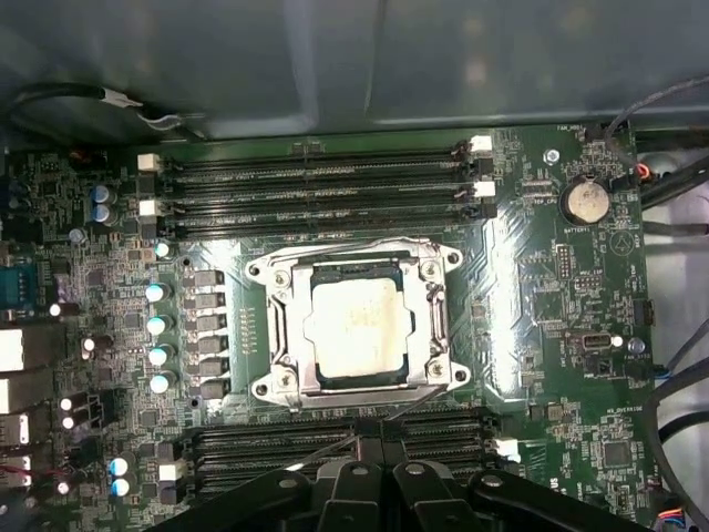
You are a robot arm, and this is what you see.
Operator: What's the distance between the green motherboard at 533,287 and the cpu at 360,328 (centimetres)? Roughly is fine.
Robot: 9 centimetres or so.
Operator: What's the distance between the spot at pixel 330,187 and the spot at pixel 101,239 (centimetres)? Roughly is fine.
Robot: 11 centimetres or so.
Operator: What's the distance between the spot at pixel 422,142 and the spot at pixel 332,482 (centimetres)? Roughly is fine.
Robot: 16 centimetres or so.
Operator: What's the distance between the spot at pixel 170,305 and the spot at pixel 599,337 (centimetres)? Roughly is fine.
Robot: 20 centimetres or so.
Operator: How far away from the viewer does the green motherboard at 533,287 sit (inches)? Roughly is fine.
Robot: Around 8 inches.
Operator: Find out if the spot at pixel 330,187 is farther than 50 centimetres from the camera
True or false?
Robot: False
